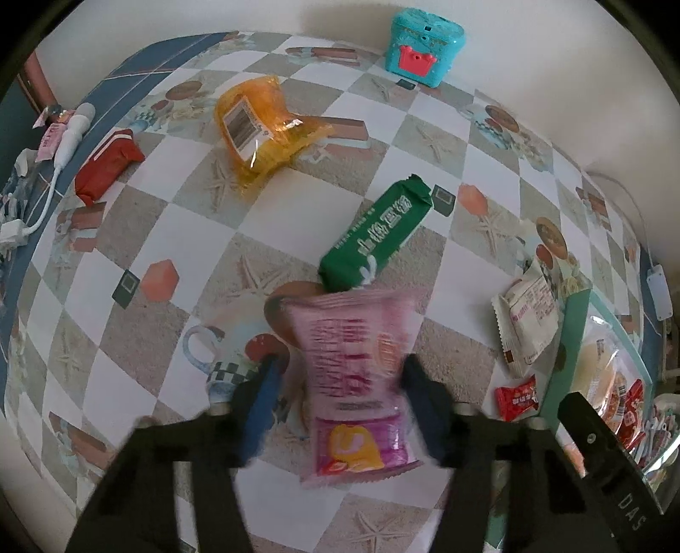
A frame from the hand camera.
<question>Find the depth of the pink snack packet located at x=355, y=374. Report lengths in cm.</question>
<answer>roughly 10.7 cm</answer>
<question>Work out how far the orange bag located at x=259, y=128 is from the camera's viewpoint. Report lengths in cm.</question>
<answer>roughly 12.9 cm</answer>
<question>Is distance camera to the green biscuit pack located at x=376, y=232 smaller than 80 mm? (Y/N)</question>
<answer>N</answer>
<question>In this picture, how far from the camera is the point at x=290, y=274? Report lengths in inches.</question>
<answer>roughly 6.1 in</answer>
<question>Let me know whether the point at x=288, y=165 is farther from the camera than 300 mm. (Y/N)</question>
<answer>N</answer>
